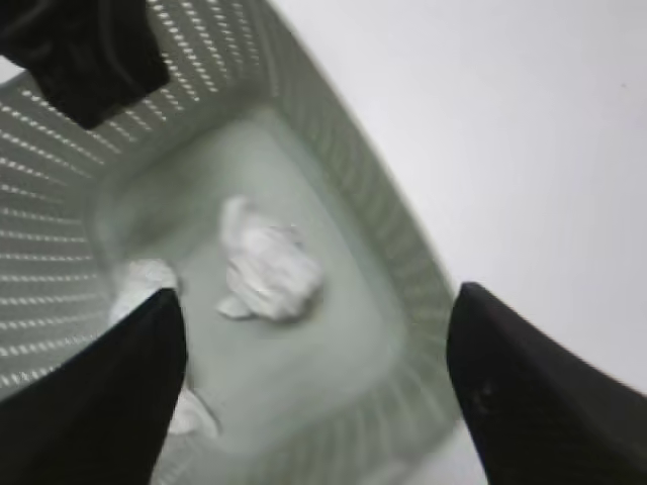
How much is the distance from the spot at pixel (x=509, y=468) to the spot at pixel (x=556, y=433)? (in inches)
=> About 0.9 inches, straight-line.
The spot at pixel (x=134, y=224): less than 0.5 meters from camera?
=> yes
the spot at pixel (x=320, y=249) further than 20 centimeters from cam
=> yes
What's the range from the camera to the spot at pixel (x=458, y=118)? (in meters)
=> Depth: 0.300 meters.
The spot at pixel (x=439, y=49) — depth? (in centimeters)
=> About 31.3 centimeters from the camera.
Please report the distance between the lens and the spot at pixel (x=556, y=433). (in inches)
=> Approximately 2.9 inches.
